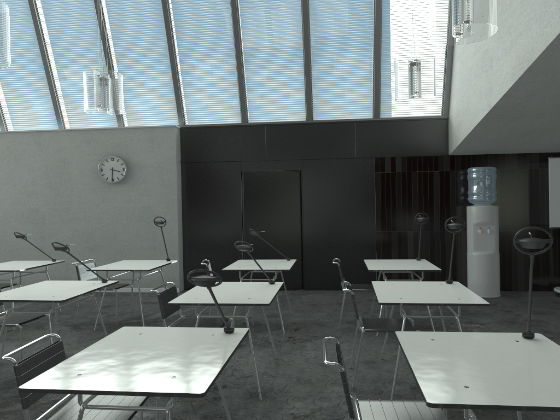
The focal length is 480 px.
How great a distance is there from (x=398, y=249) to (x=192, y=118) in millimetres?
3708

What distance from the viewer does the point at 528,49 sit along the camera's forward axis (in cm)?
416

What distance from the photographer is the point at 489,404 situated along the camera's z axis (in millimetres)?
1575

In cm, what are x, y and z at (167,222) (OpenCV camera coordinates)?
(-170, 19, 734)

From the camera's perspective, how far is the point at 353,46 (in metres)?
6.92

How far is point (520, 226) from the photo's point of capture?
695 centimetres

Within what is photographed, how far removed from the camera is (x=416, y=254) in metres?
7.12

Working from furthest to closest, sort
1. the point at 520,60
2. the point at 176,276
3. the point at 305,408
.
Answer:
the point at 176,276
the point at 520,60
the point at 305,408

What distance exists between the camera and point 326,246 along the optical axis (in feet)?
23.9

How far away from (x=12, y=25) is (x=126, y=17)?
5.88ft

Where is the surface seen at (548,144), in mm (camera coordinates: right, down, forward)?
(3578, -879, 6469)

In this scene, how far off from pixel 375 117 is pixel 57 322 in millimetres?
5034

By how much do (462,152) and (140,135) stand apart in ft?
15.6

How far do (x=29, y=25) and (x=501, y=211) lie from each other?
294 inches

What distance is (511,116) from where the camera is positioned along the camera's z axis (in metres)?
5.37

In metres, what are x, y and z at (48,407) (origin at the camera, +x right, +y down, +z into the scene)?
(-1.53, 1.31, 3.21)

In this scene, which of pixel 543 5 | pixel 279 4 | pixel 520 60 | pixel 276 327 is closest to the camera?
pixel 543 5

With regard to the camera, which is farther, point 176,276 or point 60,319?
point 176,276

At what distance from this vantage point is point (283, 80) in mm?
7179

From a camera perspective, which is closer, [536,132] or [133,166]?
[536,132]

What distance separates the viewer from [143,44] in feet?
23.6

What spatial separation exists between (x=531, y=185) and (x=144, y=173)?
5.67 meters
